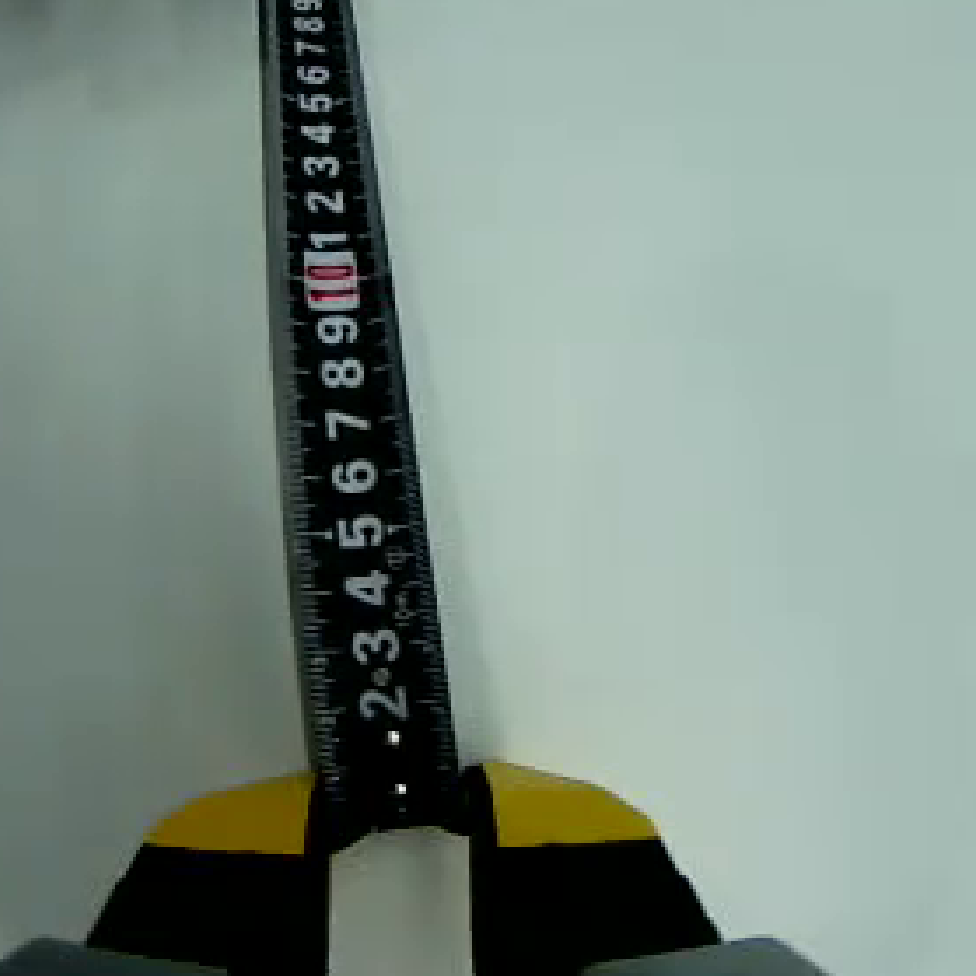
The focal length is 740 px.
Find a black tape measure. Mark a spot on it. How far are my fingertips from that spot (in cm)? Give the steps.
Where the fingertips would meet: at (429, 762), depth ≈ 12.5 cm
Black tape measure: at (369, 627), depth ≈ 11.4 cm
Ahead = object depth - fingertip depth = 11.4 - 12.5 = -1.1 cm
Right of the fingertips ≈ -1.0 cm
Down from the fingertips ≈ -3.0 cm
Straight-line distance = √(ahead² + right² + down²) = √((-1.1)² + (-1.0)² + (-3.0)²) = 3.3 cm
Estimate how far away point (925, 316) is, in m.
0.144
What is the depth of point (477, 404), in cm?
14.3
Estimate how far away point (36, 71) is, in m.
0.181
